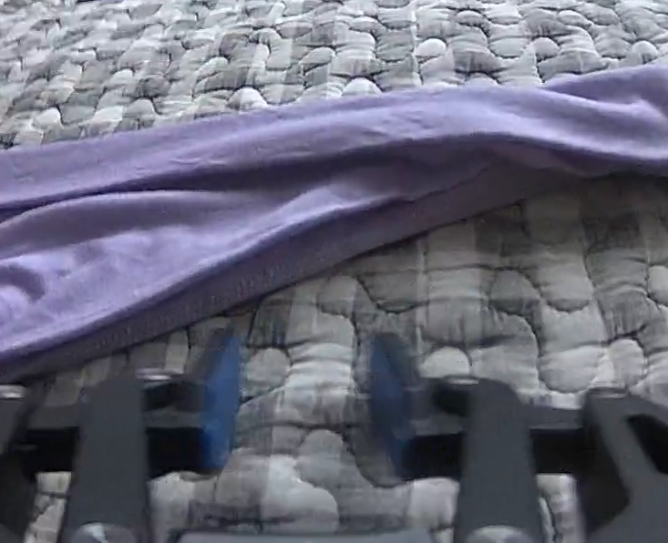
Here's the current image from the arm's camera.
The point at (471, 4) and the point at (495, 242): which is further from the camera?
point at (471, 4)

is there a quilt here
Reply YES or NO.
YES.

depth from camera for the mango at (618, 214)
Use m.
No mango in view.

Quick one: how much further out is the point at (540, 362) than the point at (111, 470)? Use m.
0.095

